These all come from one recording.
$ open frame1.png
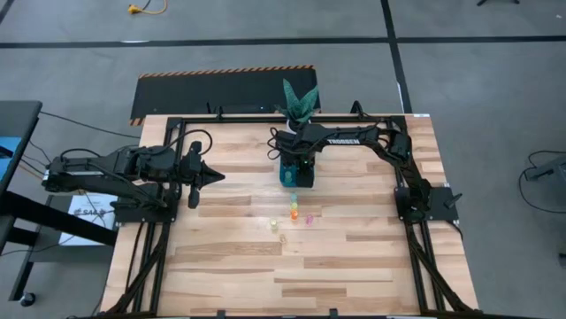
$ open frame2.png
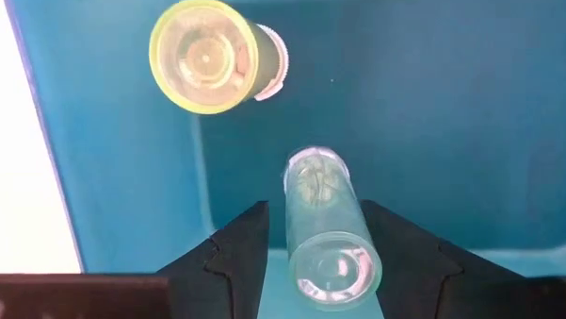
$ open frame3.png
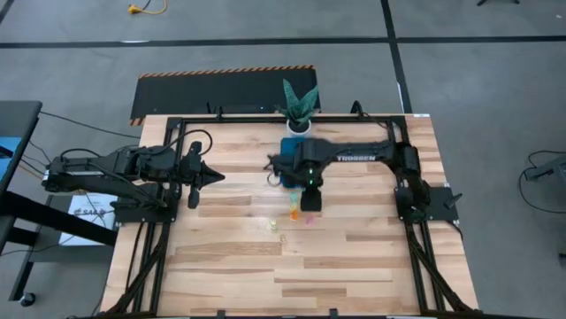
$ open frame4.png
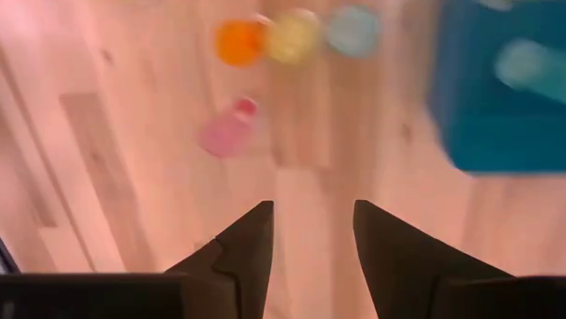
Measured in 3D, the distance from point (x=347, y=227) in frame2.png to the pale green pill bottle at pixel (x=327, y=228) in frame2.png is 5 mm.
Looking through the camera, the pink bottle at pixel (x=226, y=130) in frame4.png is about 244 mm away.
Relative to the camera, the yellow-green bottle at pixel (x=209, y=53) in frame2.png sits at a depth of 60 mm.
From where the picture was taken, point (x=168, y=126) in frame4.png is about 251 mm away.
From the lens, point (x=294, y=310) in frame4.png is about 320 mm away.
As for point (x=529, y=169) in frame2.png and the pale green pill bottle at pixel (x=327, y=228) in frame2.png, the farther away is point (x=529, y=169) in frame2.png.
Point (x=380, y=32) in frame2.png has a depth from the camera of 111 mm.
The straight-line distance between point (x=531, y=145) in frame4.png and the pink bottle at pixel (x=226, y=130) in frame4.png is 199 mm.
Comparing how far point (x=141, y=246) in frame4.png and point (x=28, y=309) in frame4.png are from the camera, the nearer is point (x=28, y=309) in frame4.png.
